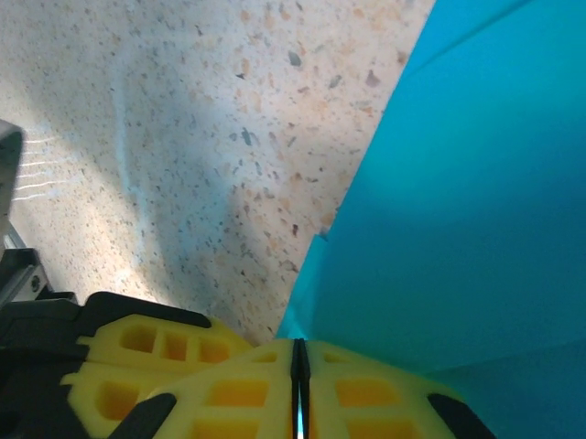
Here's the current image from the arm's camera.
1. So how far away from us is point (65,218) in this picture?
26.9 cm
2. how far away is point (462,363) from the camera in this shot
6.9 cm
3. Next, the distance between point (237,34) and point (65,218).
24.2 cm
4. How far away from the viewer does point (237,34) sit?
9.2 cm
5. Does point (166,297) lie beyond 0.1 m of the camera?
Yes
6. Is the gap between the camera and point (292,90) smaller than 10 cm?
Yes
